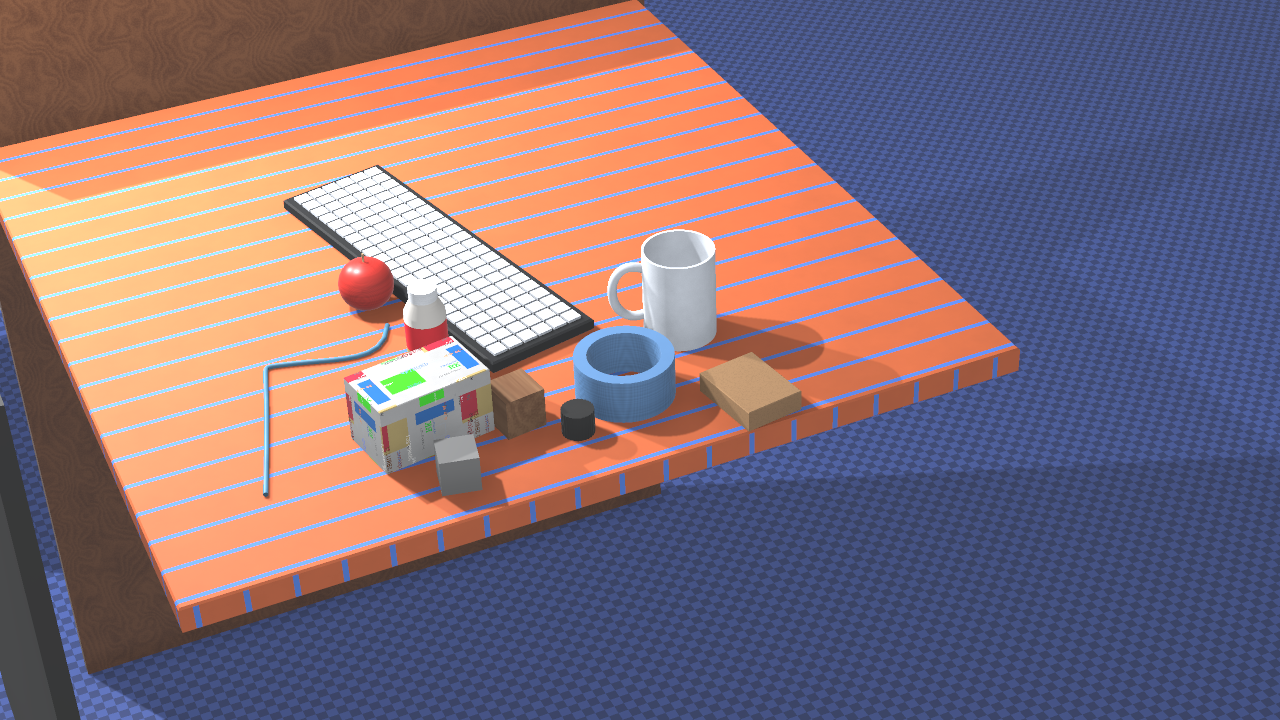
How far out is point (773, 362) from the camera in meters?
2.292

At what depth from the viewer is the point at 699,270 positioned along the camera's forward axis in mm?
2265

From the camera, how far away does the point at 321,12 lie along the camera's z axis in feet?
9.239

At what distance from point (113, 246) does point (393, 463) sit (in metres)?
0.566

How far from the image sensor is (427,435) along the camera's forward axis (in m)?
2.162

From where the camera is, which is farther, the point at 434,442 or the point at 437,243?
the point at 437,243

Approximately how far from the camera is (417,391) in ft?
7.023

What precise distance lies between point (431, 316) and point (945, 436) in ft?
5.018

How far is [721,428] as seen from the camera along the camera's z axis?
2.201 metres

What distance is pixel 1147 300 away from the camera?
12.836 feet

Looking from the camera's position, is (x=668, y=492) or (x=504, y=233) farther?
(x=668, y=492)

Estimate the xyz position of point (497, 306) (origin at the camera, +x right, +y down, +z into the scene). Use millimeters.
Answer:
(-153, -57, 2365)

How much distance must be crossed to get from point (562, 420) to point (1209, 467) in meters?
1.655

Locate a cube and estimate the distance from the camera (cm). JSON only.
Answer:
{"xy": [517, 404], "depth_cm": 218.1}

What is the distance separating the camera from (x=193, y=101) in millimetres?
2804

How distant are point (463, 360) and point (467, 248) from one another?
1.026 feet

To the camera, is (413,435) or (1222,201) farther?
(1222,201)

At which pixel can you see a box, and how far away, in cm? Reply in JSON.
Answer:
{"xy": [750, 391], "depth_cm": 221.1}

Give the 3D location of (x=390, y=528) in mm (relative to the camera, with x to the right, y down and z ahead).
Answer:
(-236, 159, 2088)
